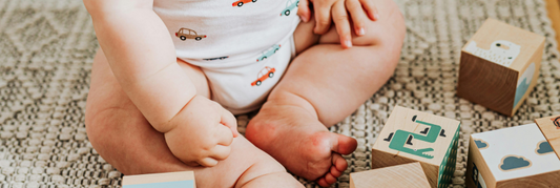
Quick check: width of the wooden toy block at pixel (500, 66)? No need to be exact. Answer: 6cm
